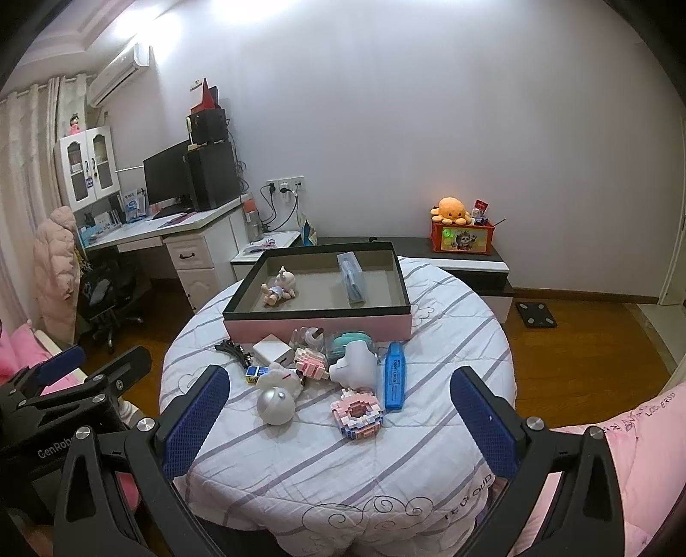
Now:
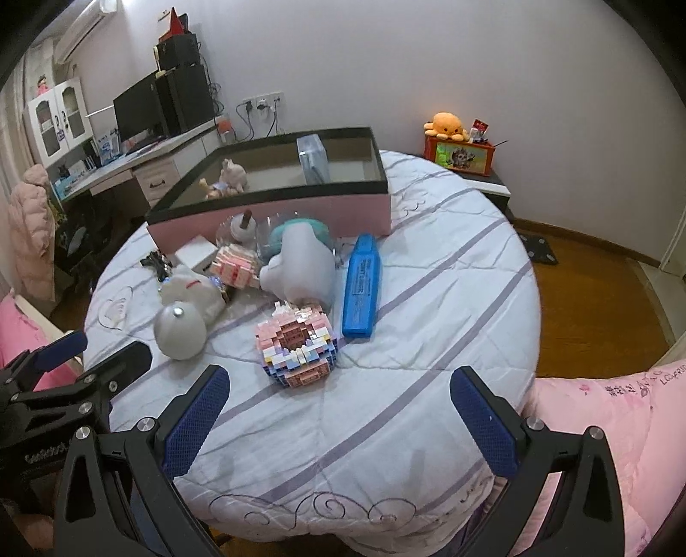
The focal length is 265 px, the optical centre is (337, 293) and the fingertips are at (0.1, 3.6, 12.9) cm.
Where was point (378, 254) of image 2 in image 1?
[404, 355]
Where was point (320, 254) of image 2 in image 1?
[370, 359]
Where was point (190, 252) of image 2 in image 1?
[267, 347]
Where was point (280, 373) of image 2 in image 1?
[352, 431]
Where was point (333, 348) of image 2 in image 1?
[382, 415]
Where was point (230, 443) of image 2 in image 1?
[319, 474]
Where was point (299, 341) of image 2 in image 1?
[360, 412]
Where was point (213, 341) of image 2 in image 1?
[298, 413]
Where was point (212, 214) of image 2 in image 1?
[282, 321]
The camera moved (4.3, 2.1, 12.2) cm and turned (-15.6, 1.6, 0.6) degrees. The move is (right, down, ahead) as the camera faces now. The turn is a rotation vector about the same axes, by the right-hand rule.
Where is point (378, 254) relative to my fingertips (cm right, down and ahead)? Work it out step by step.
Match in image 1: (404, 355)
Lens distortion: too large to triangulate
Estimated depth: about 22.3 cm
Right of the camera = (x - centre x) * depth / focal length = (378 - 337) * 22.3 / 265 = 3.5 cm
Down from the camera = (y - centre y) * depth / focal length = (254 - 293) * 22.3 / 265 = -3.3 cm
Offset = (right, down, depth) - fingertips = (3.5, -3.3, 22.3) - (0.1, 3.6, 12.9) = (3.4, -6.9, 9.4) cm
Would the fingertips close on that exact spot? no
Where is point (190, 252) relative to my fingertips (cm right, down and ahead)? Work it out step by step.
Match in image 1: (267, 347)
Lens distortion: too large to triangulate
Estimated depth: about 24.1 cm
Right of the camera: about -15.3 cm
Down from the camera: about -4.3 cm
Offset = (right, down, depth) - fingertips = (-15.3, -4.3, 24.1) - (0.1, 3.6, 12.9) = (-15.4, -7.9, 11.2) cm
Would the fingertips close on that exact spot? no
